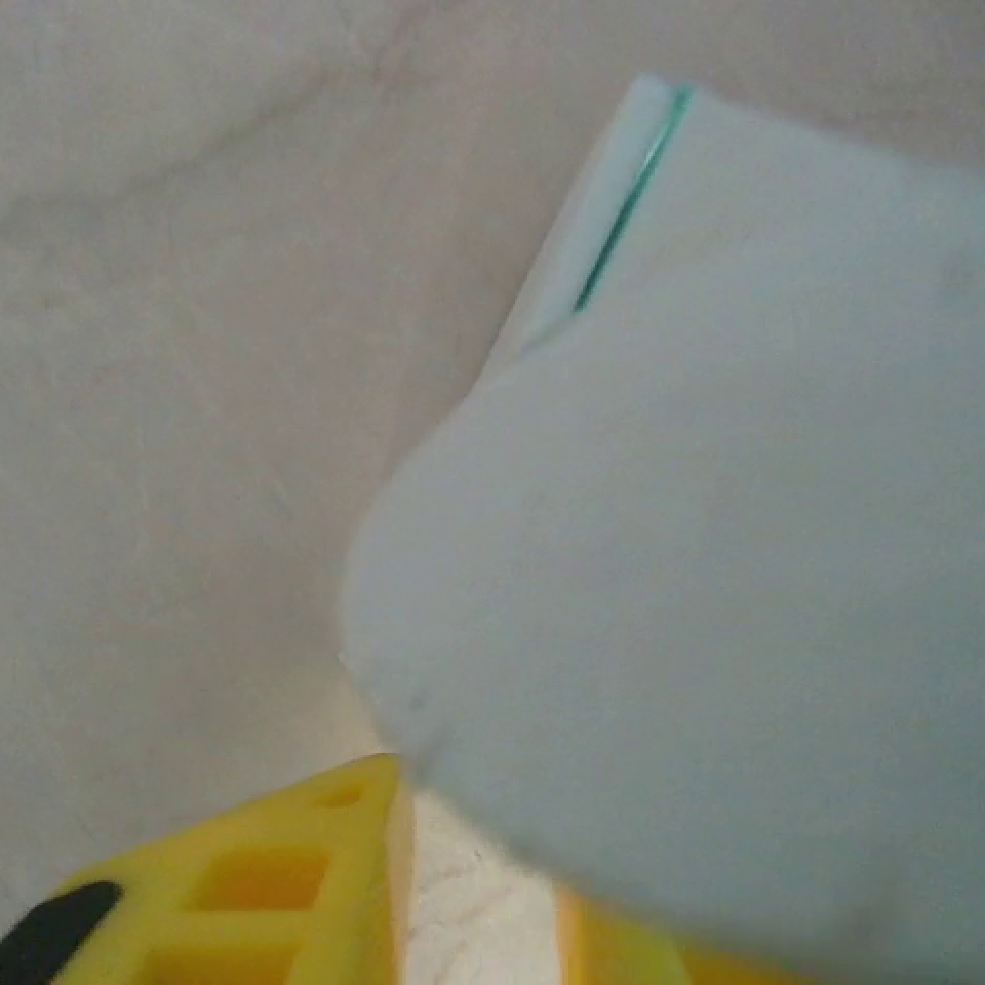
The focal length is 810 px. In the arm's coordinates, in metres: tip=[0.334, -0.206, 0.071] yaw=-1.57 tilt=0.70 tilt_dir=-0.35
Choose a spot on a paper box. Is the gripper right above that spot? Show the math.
Paper box: pixel (795, 575)
Where the gripper would land: (412, 760)
Offset right in the picture ≈ 0.066 m
Offset up in the picture ≈ 0.030 m
Picture right, in the arm's axes = (cos(yaw), sin(yaw)) = (cos(-1.57), sin(-1.57)) = (0.001, -1.000)
Picture up, in the arm's axes = (-sin(yaw), cos(yaw)) = (1.000, 0.001)
Move = offset right · picture right + offset up · picture up = 0.066 · (0.001, -1.000) + 0.030 · (1.000, 0.001) = (0.030, -0.066) m
Target = tip + move = (0.334, -0.206) + (0.030, -0.066) = (0.364, -0.272) m
Distance to move = √(0.030² + (-0.066)²) = 0.072 m
Lined up (within 0.02 m)? 0.072 ≥ 0.02, so no
